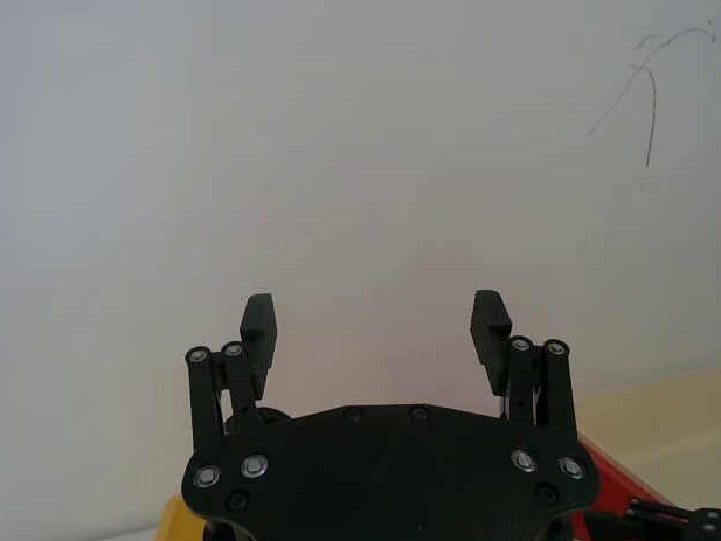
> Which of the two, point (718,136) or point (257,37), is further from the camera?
Looks like point (718,136).
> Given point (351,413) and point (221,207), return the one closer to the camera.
It's point (351,413).
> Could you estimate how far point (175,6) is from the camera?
Around 35.6cm.
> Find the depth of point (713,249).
The depth is 53.9cm.
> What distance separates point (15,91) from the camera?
Point (15,91) sits about 35.1cm away.
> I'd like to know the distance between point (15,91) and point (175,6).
approx 14.0cm
